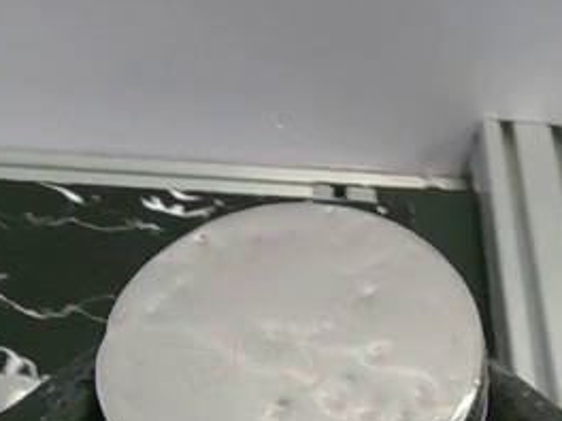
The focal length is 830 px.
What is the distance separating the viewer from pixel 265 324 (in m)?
0.119

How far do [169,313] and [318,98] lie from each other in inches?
14.26

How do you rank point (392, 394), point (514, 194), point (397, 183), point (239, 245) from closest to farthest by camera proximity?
point (392, 394), point (239, 245), point (514, 194), point (397, 183)

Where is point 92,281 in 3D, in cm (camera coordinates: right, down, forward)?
(-9.1, 3.5, 40.5)

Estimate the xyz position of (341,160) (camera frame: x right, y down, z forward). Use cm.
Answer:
(3.7, -3.0, 50.9)

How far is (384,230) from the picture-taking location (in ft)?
0.428

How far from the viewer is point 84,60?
1.511 ft

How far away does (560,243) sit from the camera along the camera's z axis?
16.95 inches

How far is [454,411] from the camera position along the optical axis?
0.107 m

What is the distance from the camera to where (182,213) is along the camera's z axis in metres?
0.434

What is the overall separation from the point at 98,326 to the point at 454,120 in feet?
0.768

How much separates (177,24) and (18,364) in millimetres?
190

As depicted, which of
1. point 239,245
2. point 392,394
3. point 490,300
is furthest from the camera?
point 490,300

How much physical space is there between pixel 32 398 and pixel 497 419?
2.68 inches

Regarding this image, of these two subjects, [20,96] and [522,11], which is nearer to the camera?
[522,11]

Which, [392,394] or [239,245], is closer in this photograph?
[392,394]

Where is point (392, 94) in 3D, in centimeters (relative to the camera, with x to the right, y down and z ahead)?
(6.3, -6.5, 47.1)

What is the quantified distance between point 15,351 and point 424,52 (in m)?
0.257

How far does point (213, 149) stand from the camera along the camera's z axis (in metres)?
0.503

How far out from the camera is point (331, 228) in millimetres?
132

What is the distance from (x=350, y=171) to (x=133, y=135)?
0.429ft

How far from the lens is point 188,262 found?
0.130 m

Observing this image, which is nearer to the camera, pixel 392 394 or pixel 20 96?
pixel 392 394
